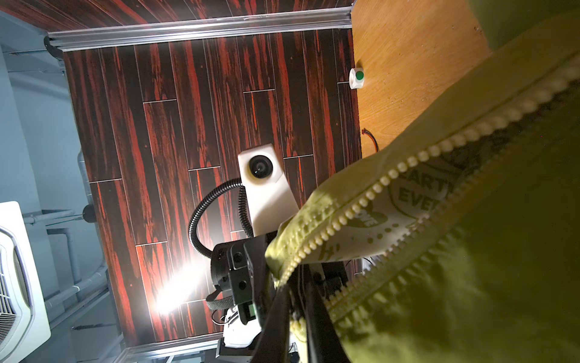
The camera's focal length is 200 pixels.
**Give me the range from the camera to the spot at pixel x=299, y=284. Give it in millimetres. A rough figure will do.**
109 millimeters

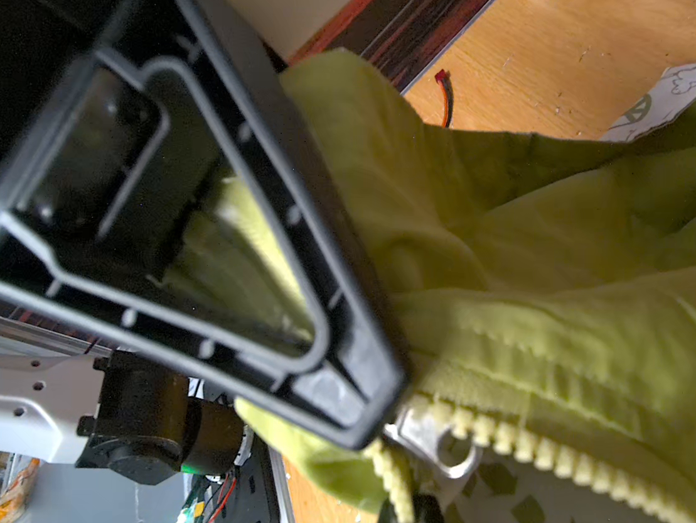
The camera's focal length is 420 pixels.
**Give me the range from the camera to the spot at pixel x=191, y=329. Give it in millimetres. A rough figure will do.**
71 millimeters

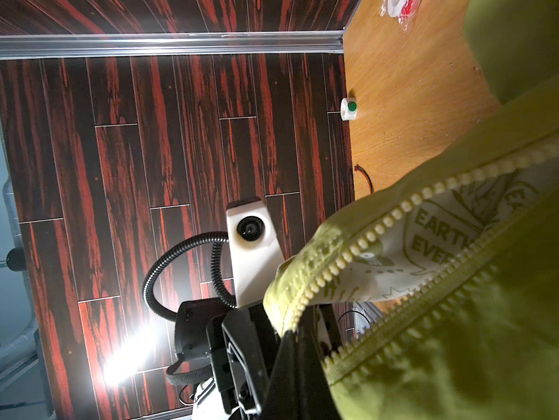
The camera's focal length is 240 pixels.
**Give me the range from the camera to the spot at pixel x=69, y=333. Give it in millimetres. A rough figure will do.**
728 millimeters

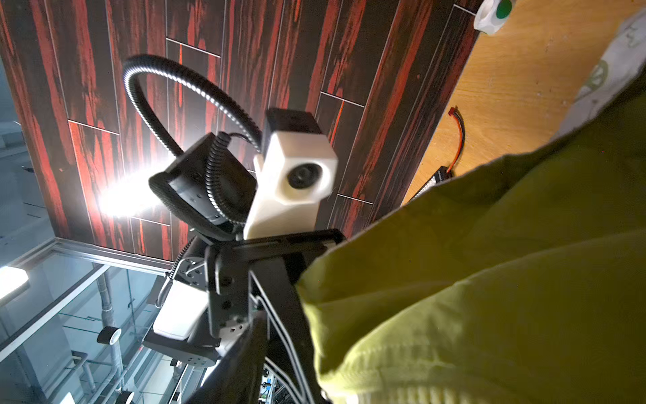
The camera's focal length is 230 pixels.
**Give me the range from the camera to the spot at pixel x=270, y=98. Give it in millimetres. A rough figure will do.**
534 millimeters

